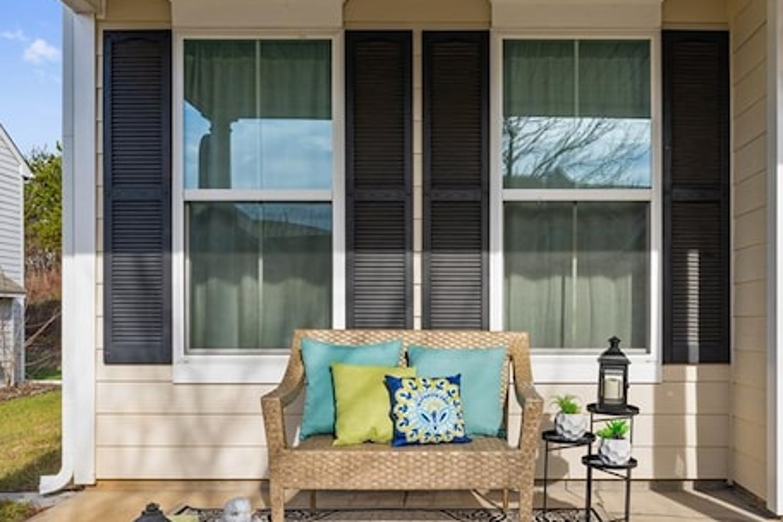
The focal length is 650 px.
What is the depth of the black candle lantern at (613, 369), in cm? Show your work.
Edges: (614, 336), (612, 412)
True span ≈ 36.5 cm
Span in the image = √((614 - 612)² + (412 - 336)²) = 76 px
Distance = focal length · true span / span in the image = 650 · 36.5 / 76 = 312.2 cm
